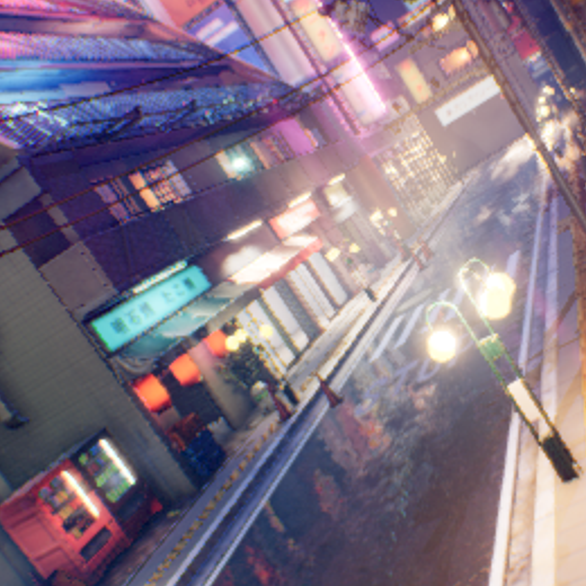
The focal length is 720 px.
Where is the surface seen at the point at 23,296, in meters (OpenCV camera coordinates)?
(-5.08, 0.01, 15.80)

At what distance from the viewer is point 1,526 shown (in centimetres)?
1443

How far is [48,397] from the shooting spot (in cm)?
1641

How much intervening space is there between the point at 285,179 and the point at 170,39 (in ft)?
35.0

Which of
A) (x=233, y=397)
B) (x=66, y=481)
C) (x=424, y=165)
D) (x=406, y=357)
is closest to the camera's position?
(x=66, y=481)

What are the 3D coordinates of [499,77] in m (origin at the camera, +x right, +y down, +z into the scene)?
(3.75, -3.92, 12.44)

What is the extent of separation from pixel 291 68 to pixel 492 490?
95.8 feet

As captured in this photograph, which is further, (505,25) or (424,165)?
(424,165)

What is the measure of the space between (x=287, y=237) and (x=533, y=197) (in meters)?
8.95

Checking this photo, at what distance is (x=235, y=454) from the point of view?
1662cm

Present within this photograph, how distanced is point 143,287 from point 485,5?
17.9 meters

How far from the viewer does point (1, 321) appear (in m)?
16.2

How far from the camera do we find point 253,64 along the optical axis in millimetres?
33856

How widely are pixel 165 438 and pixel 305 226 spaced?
13.0 metres

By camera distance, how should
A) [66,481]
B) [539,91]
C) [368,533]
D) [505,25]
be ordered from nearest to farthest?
[368,533], [66,481], [505,25], [539,91]

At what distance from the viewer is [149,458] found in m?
16.0

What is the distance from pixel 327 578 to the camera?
8.95 meters

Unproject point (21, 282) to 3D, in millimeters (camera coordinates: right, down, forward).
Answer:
(-5096, -255, 15722)

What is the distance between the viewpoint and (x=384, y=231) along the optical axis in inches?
1328

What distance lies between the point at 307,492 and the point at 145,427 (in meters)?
4.89

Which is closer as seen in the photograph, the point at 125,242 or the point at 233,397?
the point at 125,242

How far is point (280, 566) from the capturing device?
33.4 feet

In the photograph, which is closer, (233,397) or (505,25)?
(233,397)
